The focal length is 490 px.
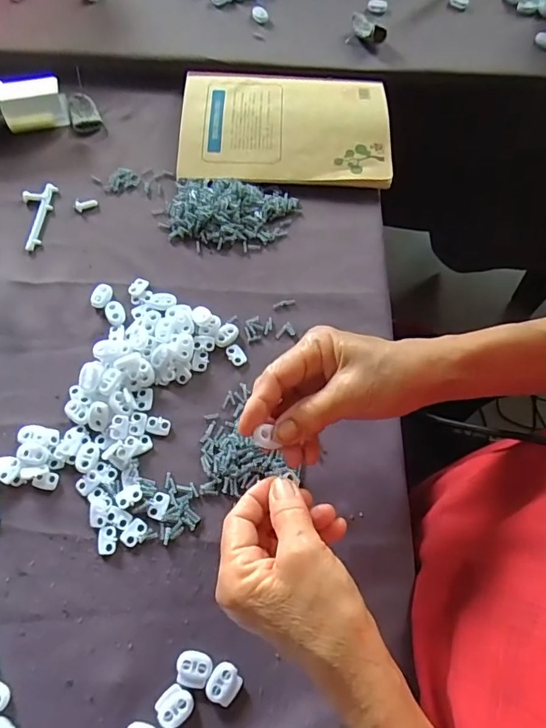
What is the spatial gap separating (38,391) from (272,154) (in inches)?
12.18

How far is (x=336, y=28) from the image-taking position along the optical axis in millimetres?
562

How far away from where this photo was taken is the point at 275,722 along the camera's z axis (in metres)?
0.30

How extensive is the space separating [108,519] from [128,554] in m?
0.03

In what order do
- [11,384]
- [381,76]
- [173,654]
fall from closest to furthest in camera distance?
1. [173,654]
2. [11,384]
3. [381,76]

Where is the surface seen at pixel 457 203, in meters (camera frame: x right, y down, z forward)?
(0.255, -0.223, 0.674)

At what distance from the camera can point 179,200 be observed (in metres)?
0.46

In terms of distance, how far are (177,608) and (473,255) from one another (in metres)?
0.87

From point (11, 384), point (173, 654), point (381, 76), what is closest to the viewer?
point (173, 654)

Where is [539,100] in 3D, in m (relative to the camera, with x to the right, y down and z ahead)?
(0.299, -0.296, 0.546)

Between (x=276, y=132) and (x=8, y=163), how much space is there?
0.27 meters

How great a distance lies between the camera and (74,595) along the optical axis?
1.079ft

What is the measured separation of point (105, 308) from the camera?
1.361ft

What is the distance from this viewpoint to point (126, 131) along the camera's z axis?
0.51 metres

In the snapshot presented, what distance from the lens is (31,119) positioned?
0.49 meters

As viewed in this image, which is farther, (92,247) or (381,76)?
(381,76)

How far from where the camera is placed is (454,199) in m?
0.67

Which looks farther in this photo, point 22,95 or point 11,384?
point 22,95

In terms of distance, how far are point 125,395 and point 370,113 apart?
0.38m

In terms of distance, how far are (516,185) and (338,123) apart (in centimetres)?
29.6

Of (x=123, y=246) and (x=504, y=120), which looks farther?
(x=504, y=120)

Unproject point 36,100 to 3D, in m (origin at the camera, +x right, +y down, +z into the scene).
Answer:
(-0.237, -0.263, 0.487)

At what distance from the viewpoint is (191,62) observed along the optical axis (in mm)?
533
